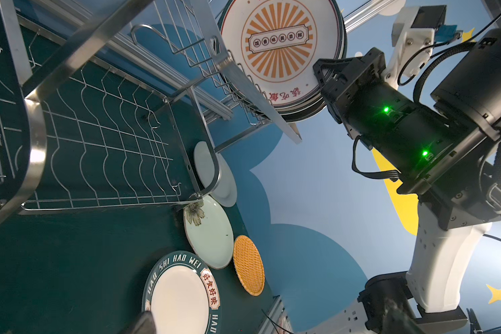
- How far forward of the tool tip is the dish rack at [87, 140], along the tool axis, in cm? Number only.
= 31.2
